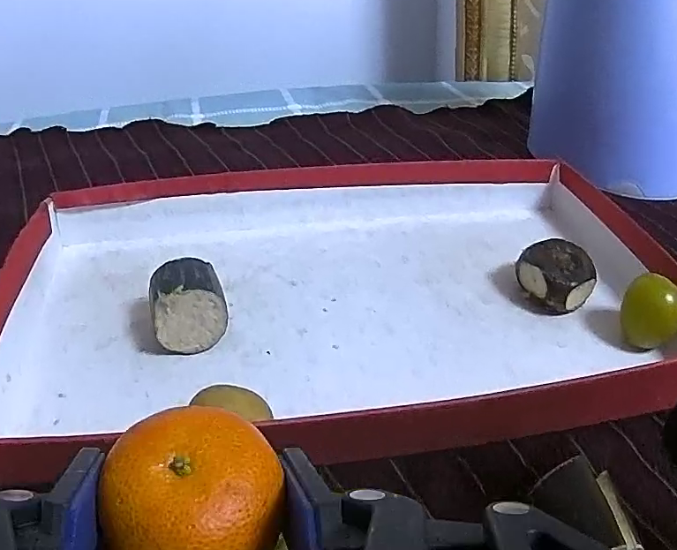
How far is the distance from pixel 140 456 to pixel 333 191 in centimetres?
27.2

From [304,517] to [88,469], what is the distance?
0.04m

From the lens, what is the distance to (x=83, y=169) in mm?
466

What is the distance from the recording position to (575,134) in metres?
0.47

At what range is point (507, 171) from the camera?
0.40m

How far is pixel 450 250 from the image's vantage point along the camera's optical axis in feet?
1.20

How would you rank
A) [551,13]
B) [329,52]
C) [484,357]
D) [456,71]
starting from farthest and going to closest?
[329,52], [456,71], [551,13], [484,357]

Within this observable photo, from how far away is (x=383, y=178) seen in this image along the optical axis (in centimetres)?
38.3

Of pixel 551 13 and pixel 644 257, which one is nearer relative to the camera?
pixel 644 257

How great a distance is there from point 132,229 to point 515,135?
0.35 metres

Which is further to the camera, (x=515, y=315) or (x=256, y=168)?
(x=256, y=168)

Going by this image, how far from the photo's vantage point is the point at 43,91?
0.84 metres

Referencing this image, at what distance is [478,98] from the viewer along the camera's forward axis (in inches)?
25.74

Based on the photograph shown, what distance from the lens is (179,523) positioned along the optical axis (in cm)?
11.4

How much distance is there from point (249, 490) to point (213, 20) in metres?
0.81

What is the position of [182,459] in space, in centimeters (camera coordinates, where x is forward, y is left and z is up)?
(12.3, 3.0, -3.6)

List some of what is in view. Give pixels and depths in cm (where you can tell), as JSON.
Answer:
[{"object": "green grape-like fruit", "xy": [653, 310], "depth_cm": 28.3}, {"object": "yellowish fruit", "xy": [229, 403]}, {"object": "bright orange tangerine", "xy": [191, 499], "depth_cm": 11.7}]

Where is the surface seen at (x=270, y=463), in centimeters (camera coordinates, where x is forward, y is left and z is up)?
(13.0, 1.3, -3.8)
